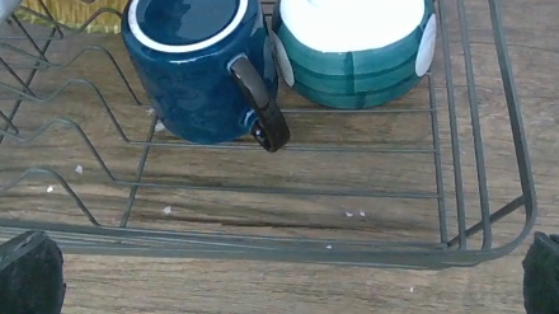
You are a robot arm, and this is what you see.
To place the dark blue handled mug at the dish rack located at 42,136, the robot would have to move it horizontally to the left in the image.
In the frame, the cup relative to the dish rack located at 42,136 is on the right.
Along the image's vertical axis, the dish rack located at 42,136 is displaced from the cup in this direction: down.
